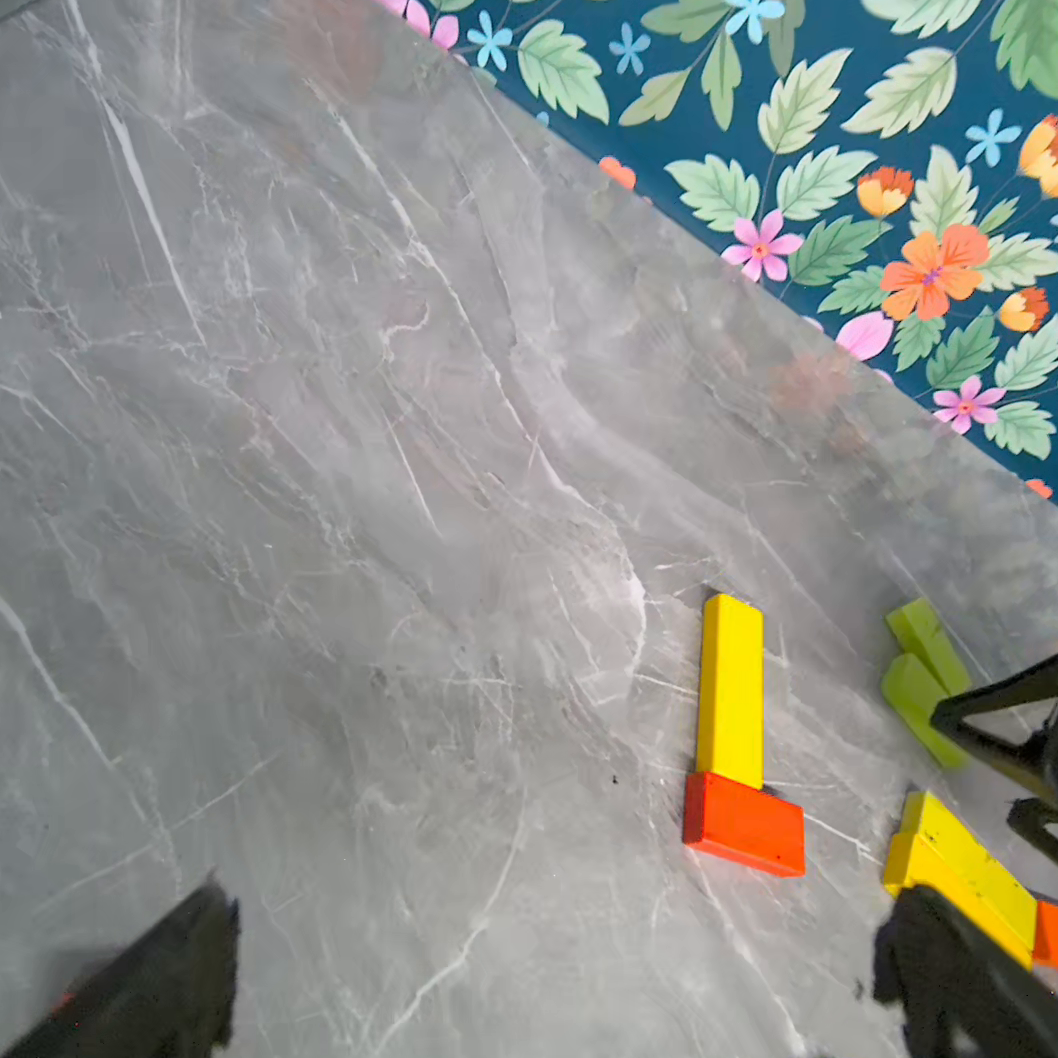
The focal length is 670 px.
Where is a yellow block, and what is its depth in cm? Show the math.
Location: (731, 620)
Endpoints: (729, 779), (731, 597)
Apparent span = √((731 − 729)² + (779 − 597)²) = 182 px
Actual span ≈ 8.7 cm
Depth = focal length × actual span ÷ apparent span = 670 × 8.7 ÷ 182 = 32.0 cm
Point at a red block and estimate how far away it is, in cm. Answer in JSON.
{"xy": [744, 824], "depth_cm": 30.1}
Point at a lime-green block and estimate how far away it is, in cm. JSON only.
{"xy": [911, 687], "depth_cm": 39.7}
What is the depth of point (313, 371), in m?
0.307
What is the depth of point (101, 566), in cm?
23.5
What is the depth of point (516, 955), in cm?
24.8
